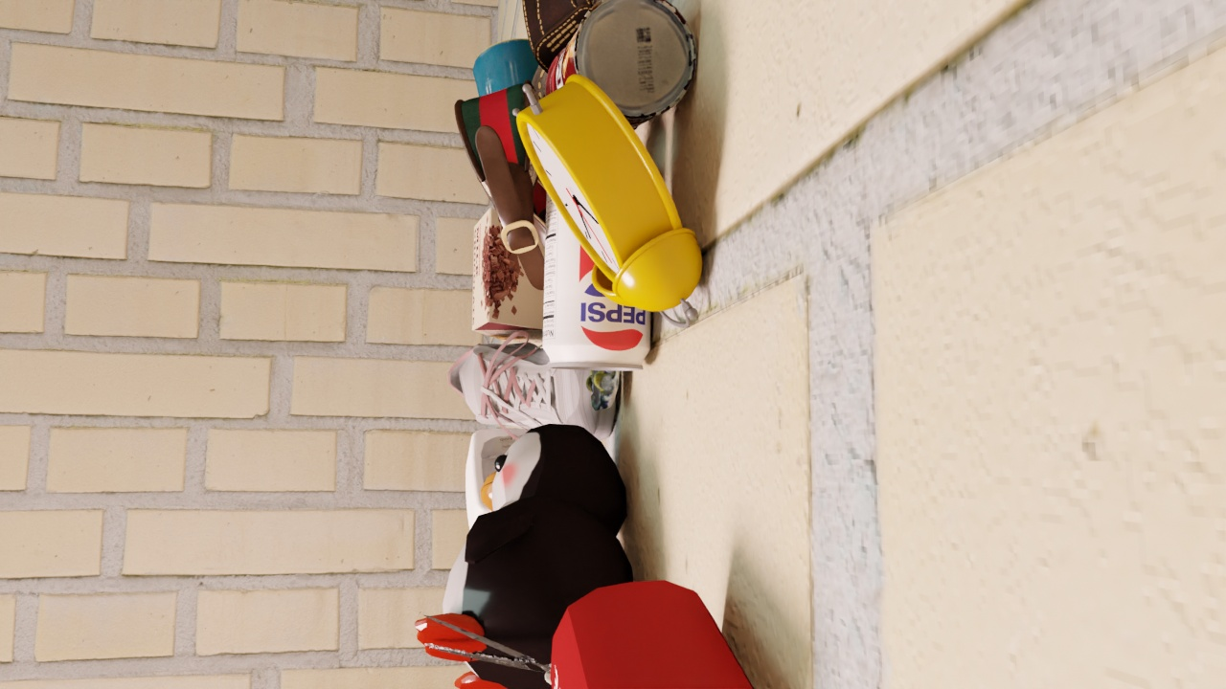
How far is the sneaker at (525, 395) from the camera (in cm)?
75.5
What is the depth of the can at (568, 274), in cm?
57.3
